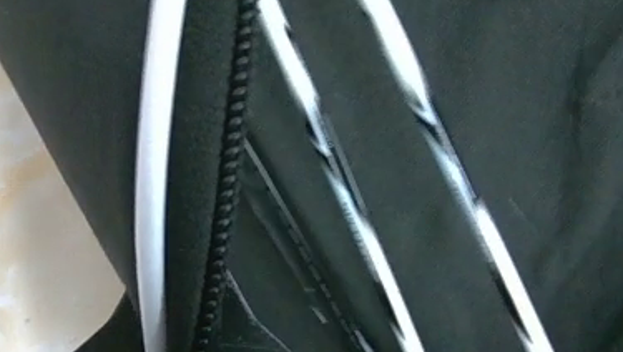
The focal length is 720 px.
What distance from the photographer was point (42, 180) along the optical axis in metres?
0.238

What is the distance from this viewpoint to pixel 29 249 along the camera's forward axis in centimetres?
23.4

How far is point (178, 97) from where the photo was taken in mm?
84

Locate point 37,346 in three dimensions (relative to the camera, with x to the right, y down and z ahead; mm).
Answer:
(-94, 59, 234)

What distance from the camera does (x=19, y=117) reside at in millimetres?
233

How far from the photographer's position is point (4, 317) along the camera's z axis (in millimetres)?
228

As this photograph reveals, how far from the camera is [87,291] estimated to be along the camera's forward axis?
0.247 m

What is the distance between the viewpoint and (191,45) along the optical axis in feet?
0.267

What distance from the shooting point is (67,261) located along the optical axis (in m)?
0.242

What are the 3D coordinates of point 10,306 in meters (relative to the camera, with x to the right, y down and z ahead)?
(-0.101, 0.044, 0.229)

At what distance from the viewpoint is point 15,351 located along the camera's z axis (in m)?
0.230
